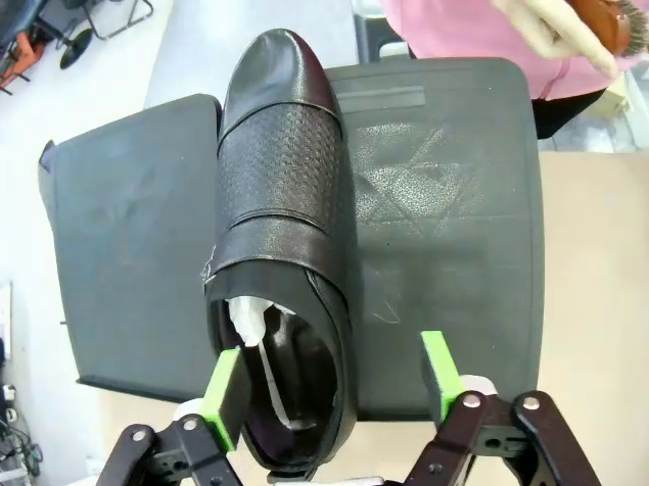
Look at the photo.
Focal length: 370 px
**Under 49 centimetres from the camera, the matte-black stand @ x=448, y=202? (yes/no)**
yes

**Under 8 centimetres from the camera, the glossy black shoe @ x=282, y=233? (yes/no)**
no

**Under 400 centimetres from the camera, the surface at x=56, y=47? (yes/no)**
yes

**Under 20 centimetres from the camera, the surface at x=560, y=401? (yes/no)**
no

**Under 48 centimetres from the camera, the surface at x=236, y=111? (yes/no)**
yes

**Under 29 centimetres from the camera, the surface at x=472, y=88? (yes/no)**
yes

